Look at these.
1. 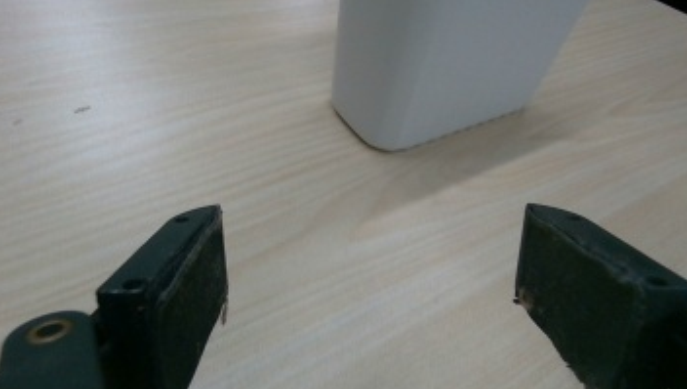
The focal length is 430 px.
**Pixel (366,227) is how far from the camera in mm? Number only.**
218

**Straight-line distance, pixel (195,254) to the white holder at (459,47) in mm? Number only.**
185

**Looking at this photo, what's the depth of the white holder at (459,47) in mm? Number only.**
217

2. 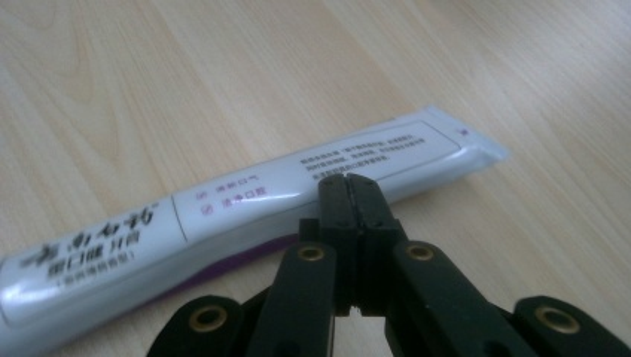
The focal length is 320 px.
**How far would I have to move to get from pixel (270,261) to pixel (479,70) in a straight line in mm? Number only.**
157

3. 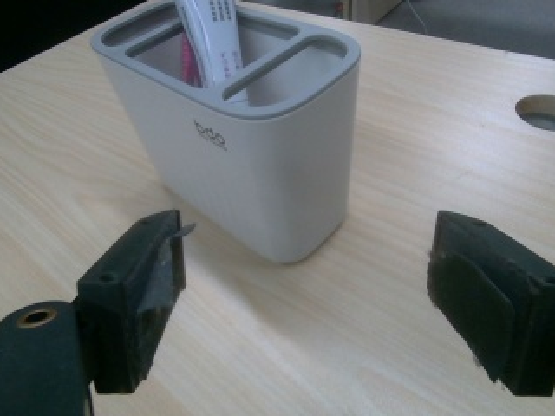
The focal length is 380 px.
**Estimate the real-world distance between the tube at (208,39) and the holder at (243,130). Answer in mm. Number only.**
80

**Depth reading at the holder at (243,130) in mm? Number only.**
152

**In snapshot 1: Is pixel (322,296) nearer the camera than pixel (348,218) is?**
Yep.

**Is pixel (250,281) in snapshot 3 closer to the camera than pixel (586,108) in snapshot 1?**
Yep.

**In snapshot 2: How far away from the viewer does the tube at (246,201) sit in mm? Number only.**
111

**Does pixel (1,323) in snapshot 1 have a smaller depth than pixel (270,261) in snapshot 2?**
Nope.

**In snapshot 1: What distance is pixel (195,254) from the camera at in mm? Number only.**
78

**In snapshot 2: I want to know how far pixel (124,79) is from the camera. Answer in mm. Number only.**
146

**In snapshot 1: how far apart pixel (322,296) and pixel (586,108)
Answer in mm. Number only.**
264

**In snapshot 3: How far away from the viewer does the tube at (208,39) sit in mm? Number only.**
201

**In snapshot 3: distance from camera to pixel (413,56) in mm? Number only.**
382

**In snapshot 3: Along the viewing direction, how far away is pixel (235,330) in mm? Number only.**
210

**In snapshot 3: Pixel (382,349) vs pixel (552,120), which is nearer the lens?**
pixel (382,349)

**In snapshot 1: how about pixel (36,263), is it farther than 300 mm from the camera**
Nope.

